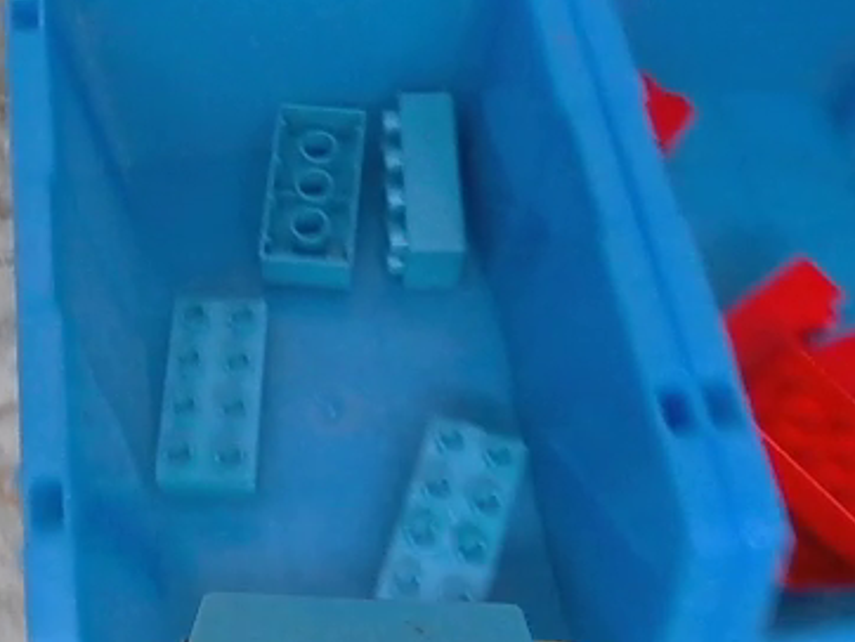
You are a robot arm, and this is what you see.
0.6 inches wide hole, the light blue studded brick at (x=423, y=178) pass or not No
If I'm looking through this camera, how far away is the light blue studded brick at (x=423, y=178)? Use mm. 319
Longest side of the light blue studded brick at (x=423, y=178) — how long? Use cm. 7.0
